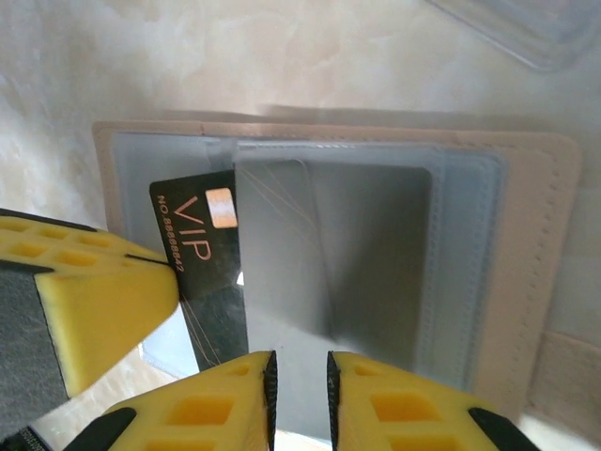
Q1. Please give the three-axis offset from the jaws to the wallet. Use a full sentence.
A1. From the current fingertip position, the wallet is reached by moving 0.025 m right, 0.028 m up and 0.013 m forward.

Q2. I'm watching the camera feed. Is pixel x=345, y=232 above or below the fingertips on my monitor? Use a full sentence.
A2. In the frame, pixel x=345, y=232 is above the fingertips.

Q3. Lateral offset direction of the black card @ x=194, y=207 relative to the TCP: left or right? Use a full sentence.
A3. The black card lies to the gripper's left.

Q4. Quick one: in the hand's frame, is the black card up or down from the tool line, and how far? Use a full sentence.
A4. Looking through the wrist camera, the vertical separation between the gripper's forward line and the black card is 0.031 m up.

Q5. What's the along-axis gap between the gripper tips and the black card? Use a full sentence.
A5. Looking down the gripper's axis, the fingertips are behind the black card by 0.032 m.

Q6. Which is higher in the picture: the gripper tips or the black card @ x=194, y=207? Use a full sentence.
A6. The black card @ x=194, y=207 is higher in the picture.

